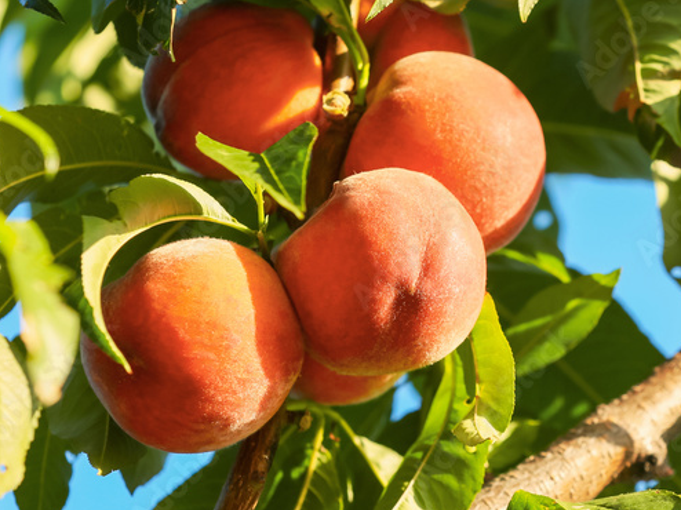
How far is it from the peach at (197, 346) over to the cluster of peaches at (346, 250) (cm)? A rough figure will do.
5
Depth check: is the point at (130, 156) in front of the cluster of peaches at (346, 250) from the camera's point of view?
No.
Tell me the distance from the viewpoint to the peach at (197, 346). Give it in cm. A rough figure will do.
49
Which is nearest the camera out of the point at (348, 243) and the point at (626, 3)?
point at (348, 243)
Estimate, in the real 3D scene, the distance from the point at (348, 243) to the point at (626, 3). Give it in cm. A rough figure will do.
20
If I'm looking through this camera, how far away is the point at (441, 321) (cm)? A rough figure will do.
51
